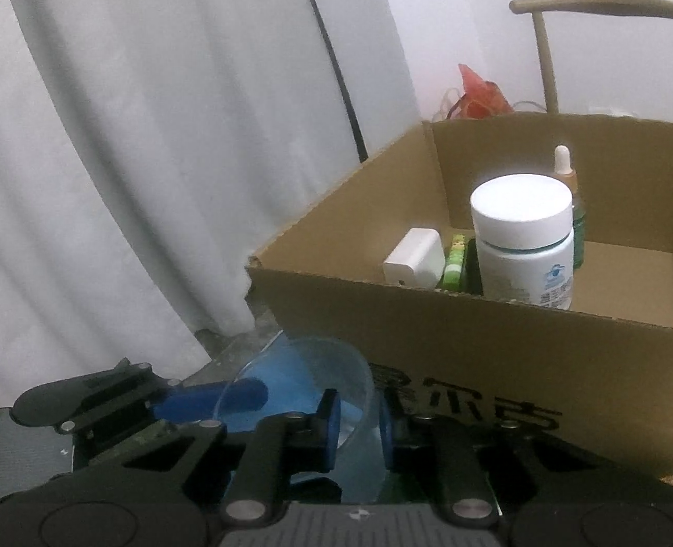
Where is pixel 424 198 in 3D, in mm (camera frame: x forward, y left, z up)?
(344, -79, 69)

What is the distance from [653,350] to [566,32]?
1.578m

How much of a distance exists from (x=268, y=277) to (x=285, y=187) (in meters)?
1.108

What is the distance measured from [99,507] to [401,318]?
0.150m

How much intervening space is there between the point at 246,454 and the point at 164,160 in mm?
975

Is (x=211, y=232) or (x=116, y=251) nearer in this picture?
(x=116, y=251)

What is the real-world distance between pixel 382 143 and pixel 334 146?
171 millimetres

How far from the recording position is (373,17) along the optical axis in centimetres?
101.6

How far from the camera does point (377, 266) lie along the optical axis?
0.988ft

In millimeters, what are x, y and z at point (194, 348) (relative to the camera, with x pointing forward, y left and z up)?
(1071, 416, -213)

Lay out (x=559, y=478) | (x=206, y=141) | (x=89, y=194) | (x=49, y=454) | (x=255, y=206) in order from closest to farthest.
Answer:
(x=559, y=478) < (x=49, y=454) < (x=89, y=194) < (x=206, y=141) < (x=255, y=206)

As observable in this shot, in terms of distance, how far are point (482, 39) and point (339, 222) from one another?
5.061ft

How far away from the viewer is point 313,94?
48.76 inches

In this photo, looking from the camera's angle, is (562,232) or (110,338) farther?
(110,338)

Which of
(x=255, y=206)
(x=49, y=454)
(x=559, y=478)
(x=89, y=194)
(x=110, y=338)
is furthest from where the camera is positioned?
(x=255, y=206)

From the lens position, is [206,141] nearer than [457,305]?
No

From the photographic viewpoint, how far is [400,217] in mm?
320

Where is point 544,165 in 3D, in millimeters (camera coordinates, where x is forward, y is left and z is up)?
(293, -178, 97)

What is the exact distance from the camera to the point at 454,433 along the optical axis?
8.2cm

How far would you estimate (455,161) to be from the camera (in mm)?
347

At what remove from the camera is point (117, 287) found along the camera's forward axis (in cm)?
89.9

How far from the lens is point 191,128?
101.0 centimetres

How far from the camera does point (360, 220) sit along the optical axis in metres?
0.285
